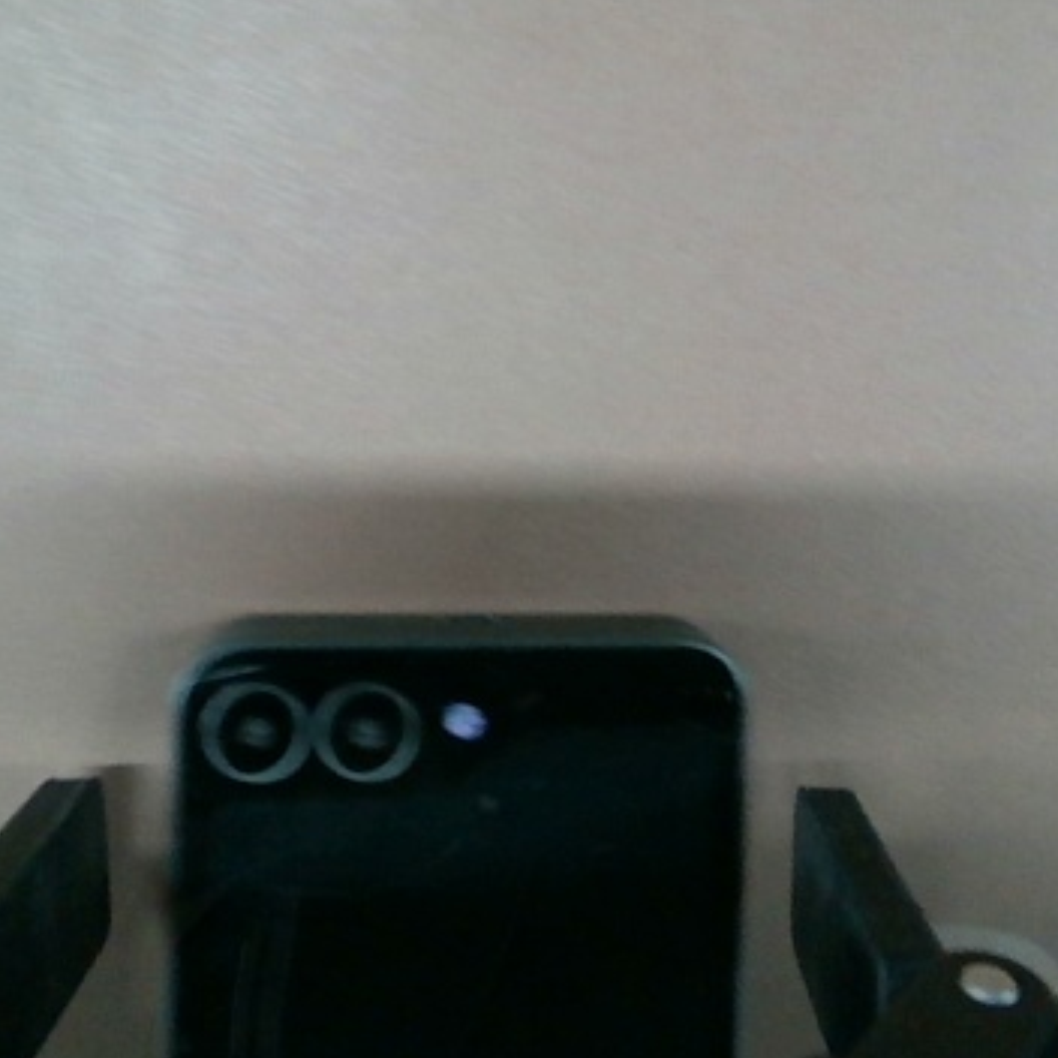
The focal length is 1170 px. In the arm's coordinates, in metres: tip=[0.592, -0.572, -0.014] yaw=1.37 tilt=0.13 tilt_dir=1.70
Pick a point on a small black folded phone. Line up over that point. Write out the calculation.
Small black folded phone: pixel (458, 870)
Going straight down, the gripper lands at: (453, 811)
Offset right in the picture ≈ -0.001 m
Offset up in the picture ≈ 0.004 m
Picture right, in the arm's axes = (cos(yaw), sin(yaw)) = (cos(1.37), sin(1.37)) = (0.199, 0.980)
Picture up, in the arm's axes = (-sin(yaw), cos(yaw)) = (-0.980, 0.199)
Move = offset right * picture right + offset up * picture up = -0.001 * (0.199, 0.980) + 0.004 * (-0.980, 0.199) = (-0.004, 0.000) m
Goal = tip + move = (0.592, -0.572) + (-0.004, 0.000) = (0.588, -0.572) m
Distance to move = sqrt((-0.004)^2 + 0.000^2) = 0.004 m
Lined up before moving (within 0.02 m)? 0.004 < 0.02, so yes
